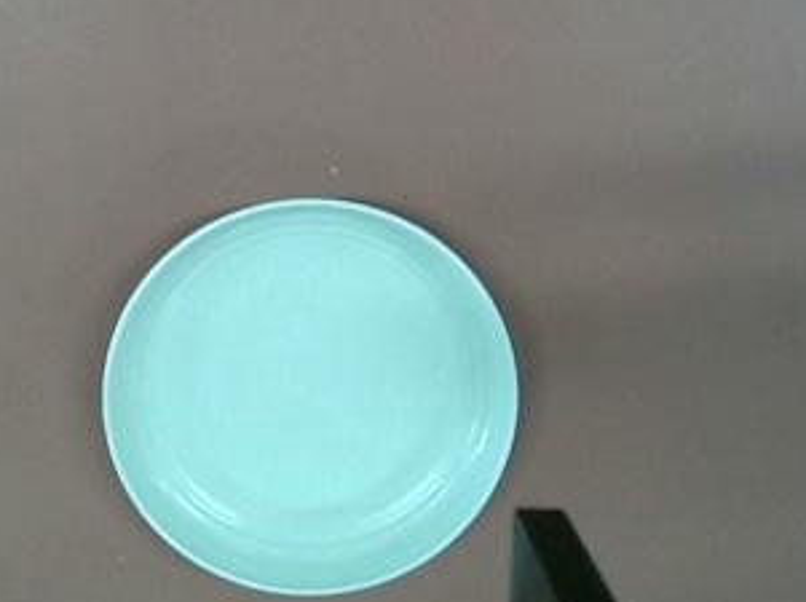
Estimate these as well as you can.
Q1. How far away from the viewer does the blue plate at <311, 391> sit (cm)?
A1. 51.4 centimetres, roughly.

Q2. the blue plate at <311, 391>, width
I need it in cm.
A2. It's about 19.7 centimetres across.

